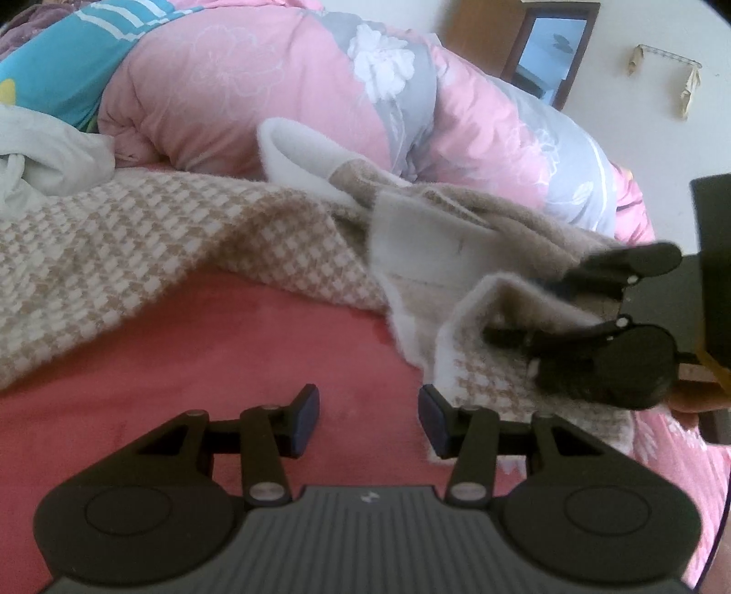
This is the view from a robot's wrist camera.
The red bedsheet @ (x=206, y=366) and the beige-and-white houndstooth knit garment @ (x=160, y=238) sit about 72 mm from each other.
The red bedsheet @ (x=206, y=366) appears at a camera distance of 162 mm.
The difference in camera distance, the spot at (x=401, y=51) minus the beige-and-white houndstooth knit garment @ (x=160, y=238), is 218 mm.
The estimated depth of the spot at (x=514, y=89) from the camera is 488 mm.
The camera sees the spot at (x=188, y=206) at a depth of 161 mm.
From the lens, the spot at (x=279, y=485) is about 65 mm away.
Measured from the camera, the spot at (x=140, y=522) is 43 mm away.
Relative to the camera, the spot at (x=292, y=44) sits at a depth of 309 mm.
